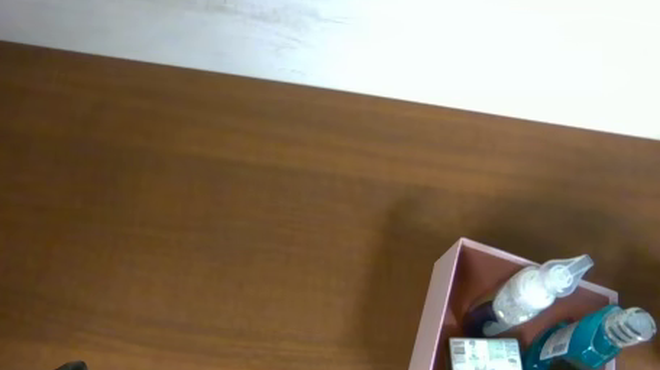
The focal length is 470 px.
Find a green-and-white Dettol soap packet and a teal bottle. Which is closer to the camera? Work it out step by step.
Green-and-white Dettol soap packet: pixel (479, 356), depth ~ 55.3 cm
Teal bottle: pixel (589, 340), depth ~ 47.3 cm
Comparison: 47.3 < 55.3
Closer to the camera: teal bottle
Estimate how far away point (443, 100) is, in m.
0.736
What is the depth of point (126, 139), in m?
0.657
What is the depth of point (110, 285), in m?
0.569
